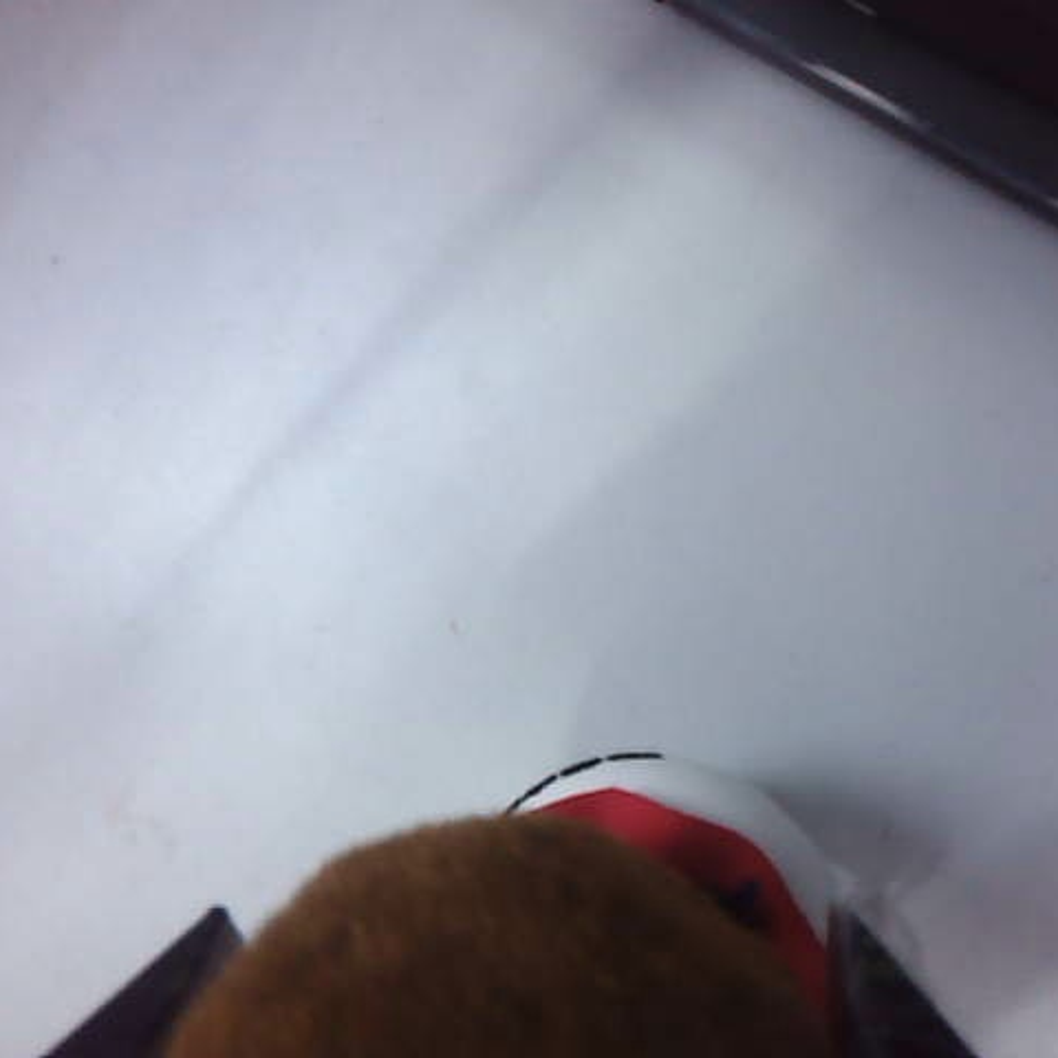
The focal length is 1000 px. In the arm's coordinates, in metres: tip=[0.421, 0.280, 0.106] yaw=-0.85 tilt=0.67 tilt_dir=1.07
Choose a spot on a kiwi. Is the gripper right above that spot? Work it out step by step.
Kiwi: at (505, 951)
Going straight down, the gripper lands at: (531, 915)
Error right in the picture: about 0.007 m (measured in the arm's xy plane; from this camera angle, the point appears left of the landing spot)
Error up in the picture: about 0.005 m (measured in the arm's xy plane; from this camera angle, the point appears below the landing spot)
Picture right, in the arm's axes = (cos(yaw), sin(yaw)) = (cos(-0.85), sin(-0.85)) = (0.660, -0.751)
Picture up, in the arm's axes = (-sin(yaw), cos(yaw)) = (0.751, 0.660)
Move = error right * picture right + error up * picture up = 0.007 * (0.660, -0.751) + 0.005 * (0.751, 0.660) = (0.008, -0.002) m
Target = tip + move = (0.421, 0.280) + (0.008, -0.002) = (0.429, 0.278) m
Length of the move = sqrt(0.008^2 + (-0.002)^2) = 0.008 m
Lined up (within 0.02 m)? 0.008 < 0.02, so yes
